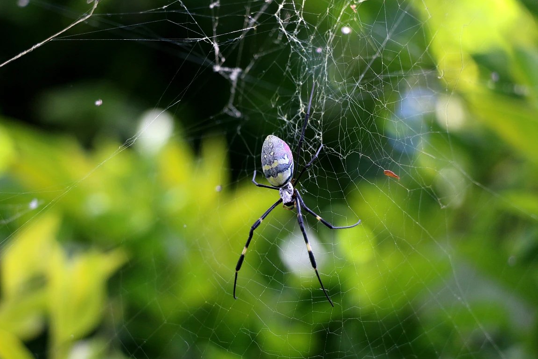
Operator: I'd like to know the width of the green leaf at [28, 254]. Round it. Use a full sentence.
Robot: The real-world width of the green leaf at [28, 254] is close to 2 centimetres.
Operator: Report the depth value at the green leaf at [28, 254]. Round it. Use a full sentence.
Robot: Relative to the camera, the green leaf at [28, 254] sits at a depth of 28 centimetres.
